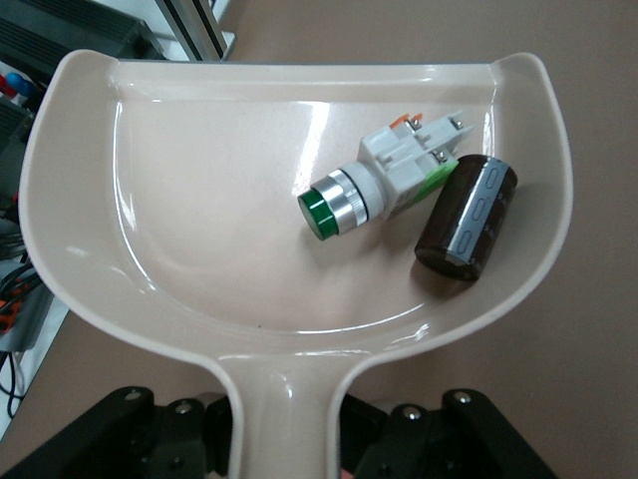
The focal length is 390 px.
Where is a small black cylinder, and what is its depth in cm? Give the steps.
Pixel: (462, 230)
Endpoints: (442, 274), (495, 159)
Size in pixels = √((495 − 442)² + (274 − 159)²) = 127 px
Actual size ≈ 5.7 cm
Depth = focal length × actual size ÷ size in pixels = 390 × 5.7 ÷ 127 = 17.5 cm
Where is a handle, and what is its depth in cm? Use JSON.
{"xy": [286, 398], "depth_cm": 12.0}
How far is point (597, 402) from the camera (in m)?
0.338
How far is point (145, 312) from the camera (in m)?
0.152
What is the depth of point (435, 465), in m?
0.104
